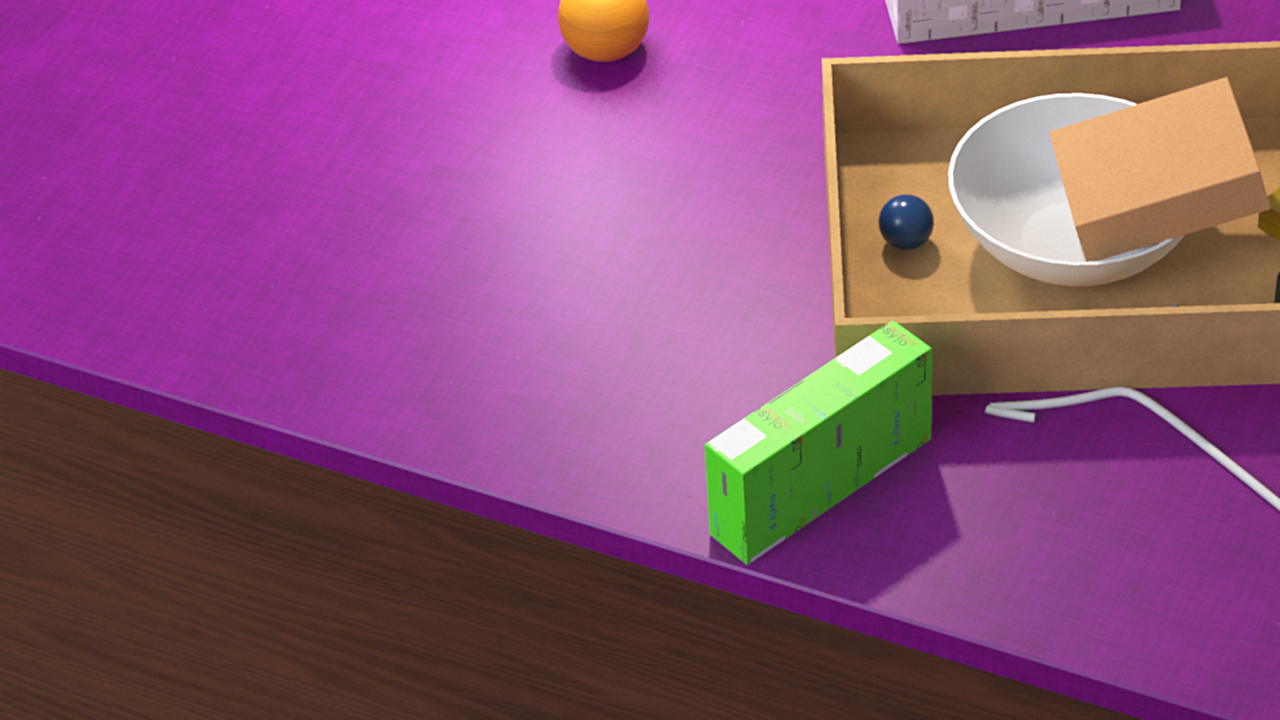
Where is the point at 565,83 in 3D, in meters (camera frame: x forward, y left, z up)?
(2.754, 0.061, 0.226)

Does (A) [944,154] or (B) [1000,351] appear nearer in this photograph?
(B) [1000,351]

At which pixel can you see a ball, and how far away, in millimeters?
(906, 222), 2556 millimeters

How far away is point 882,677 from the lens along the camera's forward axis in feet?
10.59

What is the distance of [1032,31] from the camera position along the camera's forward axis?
2769 mm

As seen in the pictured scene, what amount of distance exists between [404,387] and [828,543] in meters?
0.35

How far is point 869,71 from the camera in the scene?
8.669 ft

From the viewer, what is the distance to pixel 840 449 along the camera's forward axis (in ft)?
7.78

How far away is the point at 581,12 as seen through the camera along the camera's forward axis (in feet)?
8.94

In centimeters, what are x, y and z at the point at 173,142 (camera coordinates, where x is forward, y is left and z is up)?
(272.8, 37.8, 17.6)

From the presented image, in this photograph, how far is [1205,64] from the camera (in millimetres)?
2635

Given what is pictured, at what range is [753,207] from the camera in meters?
2.63

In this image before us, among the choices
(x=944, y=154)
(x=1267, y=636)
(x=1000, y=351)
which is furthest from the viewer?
(x=944, y=154)

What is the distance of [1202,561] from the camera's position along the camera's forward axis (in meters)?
2.35

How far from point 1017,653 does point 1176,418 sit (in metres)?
0.25

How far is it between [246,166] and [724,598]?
2.701ft

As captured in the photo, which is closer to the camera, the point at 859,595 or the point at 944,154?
the point at 859,595

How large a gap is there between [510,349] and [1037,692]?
2.888 ft
